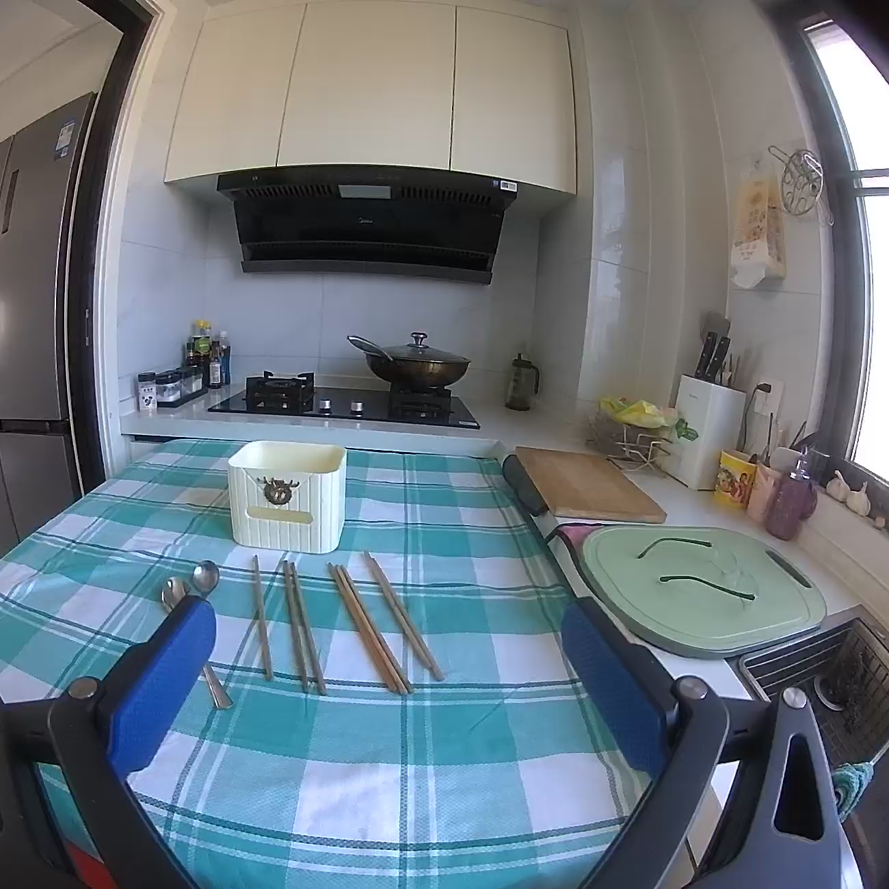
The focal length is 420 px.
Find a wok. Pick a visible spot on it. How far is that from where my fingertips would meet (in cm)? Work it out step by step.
Where the fingertips would meet: pixel (390, 589), depth ≈ 12.9 cm
Wok: pixel (414, 365), depth ≈ 117.3 cm
Forward = object depth - fingertip depth = 117.3 - 12.9 = 104.4 cm
Right of the fingertips ≈ 7.8 cm
Down from the fingertips ≈ -34.4 cm
Straight-line distance = √(forward² + right² + down²) = √(104.4² + 7.8² + (-34.4)²) = 110.2 cm
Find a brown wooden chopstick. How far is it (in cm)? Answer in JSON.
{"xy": [395, 603], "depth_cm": 51.3}
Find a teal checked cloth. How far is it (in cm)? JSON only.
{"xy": [483, 779], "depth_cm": 28.3}
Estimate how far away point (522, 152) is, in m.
0.905
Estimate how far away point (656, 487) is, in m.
0.792
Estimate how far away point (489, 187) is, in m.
1.008
